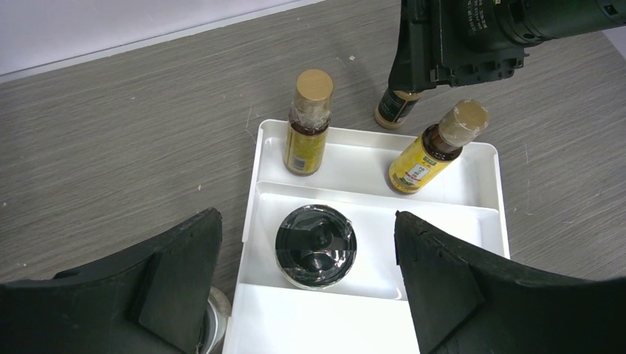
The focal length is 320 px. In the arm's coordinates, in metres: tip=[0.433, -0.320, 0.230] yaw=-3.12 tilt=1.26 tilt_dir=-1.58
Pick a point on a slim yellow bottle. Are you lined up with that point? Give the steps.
Slim yellow bottle: pixel (435, 149)
Spot straight below the gripper: (298, 250)
Offset right in the picture ≈ 0.118 m
Offset up in the picture ≈ 0.088 m
Picture right, in the arm's axes = (cos(yaw), sin(yaw)) = (cos(-3.12), sin(-3.12)) = (-1.000, -0.022)
Picture up, in the arm's axes = (-sin(yaw), cos(yaw)) = (0.022, -1.000)
Move = offset right × picture right + offset up × picture up = 0.118 × (-1.000, -0.022) + 0.088 × (0.022, -1.000) = (-0.116, -0.091) m
New position = tip + move = (0.433, -0.320) + (-0.116, -0.091) = (0.317, -0.411) m
Distance to move = √((-0.116)² + (-0.091)²) = 0.147 m
Lined up (within 0.02 m)? 0.147 ≥ 0.02, so no
